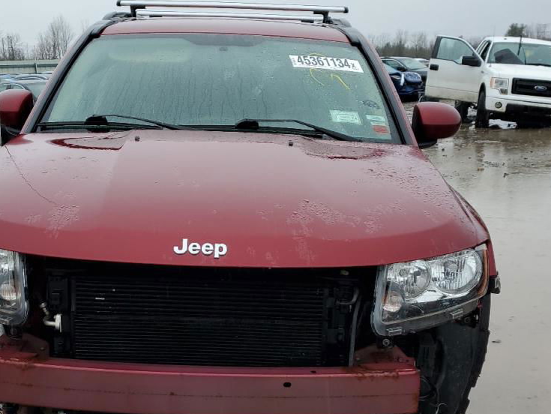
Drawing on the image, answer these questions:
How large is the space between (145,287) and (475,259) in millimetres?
1024

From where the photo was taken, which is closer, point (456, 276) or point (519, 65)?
point (456, 276)

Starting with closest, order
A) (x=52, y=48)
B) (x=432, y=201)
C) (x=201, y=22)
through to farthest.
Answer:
1. (x=432, y=201)
2. (x=201, y=22)
3. (x=52, y=48)

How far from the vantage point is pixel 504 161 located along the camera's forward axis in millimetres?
11767

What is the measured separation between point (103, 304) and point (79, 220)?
26 cm

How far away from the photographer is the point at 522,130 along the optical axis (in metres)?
16.1

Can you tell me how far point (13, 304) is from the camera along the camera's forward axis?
2229mm

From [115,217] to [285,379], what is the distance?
0.68 meters

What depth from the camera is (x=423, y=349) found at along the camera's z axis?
2.38 m

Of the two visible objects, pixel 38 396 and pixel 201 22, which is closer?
pixel 38 396

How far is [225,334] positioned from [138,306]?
27cm

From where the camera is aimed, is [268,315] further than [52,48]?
No

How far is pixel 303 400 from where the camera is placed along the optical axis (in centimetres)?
214

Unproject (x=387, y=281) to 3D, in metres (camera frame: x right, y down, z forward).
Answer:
(0.33, 0.22, 2.28)

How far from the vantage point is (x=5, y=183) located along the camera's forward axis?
2500 millimetres

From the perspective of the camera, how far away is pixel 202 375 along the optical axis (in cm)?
211

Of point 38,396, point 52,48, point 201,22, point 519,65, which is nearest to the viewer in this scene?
point 38,396

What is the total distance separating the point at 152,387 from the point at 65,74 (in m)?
2.00

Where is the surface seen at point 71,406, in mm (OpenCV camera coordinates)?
(-576, 565, 2108)

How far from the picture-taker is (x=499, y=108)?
15.6 metres

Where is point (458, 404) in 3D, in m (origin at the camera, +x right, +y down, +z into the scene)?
(0.58, 0.63, 2.46)

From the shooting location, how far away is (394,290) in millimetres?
2291

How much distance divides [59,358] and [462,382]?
1.25 m
